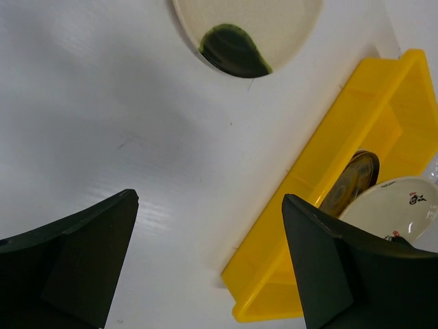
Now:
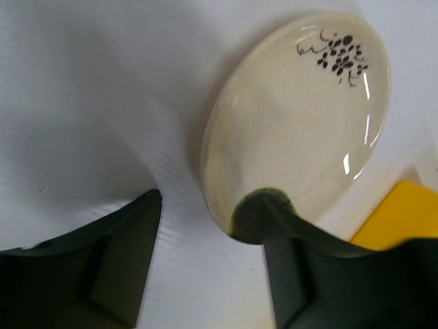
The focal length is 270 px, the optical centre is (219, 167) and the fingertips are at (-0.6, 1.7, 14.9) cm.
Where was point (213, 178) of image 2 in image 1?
out of view
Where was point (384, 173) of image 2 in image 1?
[345, 45]
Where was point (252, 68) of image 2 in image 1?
out of view
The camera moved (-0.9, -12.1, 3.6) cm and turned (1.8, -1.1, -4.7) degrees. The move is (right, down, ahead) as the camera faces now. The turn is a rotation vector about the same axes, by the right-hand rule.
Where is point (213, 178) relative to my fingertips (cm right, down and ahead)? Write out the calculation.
In image 1: out of view, so can't triangulate
Depth by eye ~ 15.0 cm
Right of the camera = (x - centre x) * depth / focal length = (213 - 219) * 15.0 / 270 = -0.3 cm
Down from the camera = (y - centre y) * depth / focal length = (178 - 167) * 15.0 / 270 = 0.6 cm
From the fingertips = (right, down, depth) - fingertips = (-0.3, 0.6, 15.0) - (-0.6, 1.7, 14.9) = (0.3, -1.1, 0.1) cm
Would the fingertips close on that exact spot? maybe
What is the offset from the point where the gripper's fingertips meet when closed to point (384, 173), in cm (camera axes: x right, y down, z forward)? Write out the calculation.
In image 1: (345, 45)
Lens distortion: small
Without the rotation = (345, 45) rotated by (-1.8, 1.1, 4.7) degrees = (359, 65)
Disparity in y = 65 - 173 = -108 px
Pixels from centre = 65 - 167 = -102 px
Depth = (focal length * move down - pixels from centre * move ahead) / disparity = (270 * (-12.1) - (-102) * 3.6) / (-108) = (-3267 - (-367.2)) / (-108) = -2899.8 / (-108) = 26.9 cm
Right of the camera ~ 16.7 cm
Down from the camera ~ 0.7 cm
From the fingertips = (right, down, depth) - fingertips = (16.7, 0.7, 26.9) - (-0.6, 1.7, 14.9) = (17.3, -1.0, 12.0) cm
Would the fingertips close on that exact spot? no
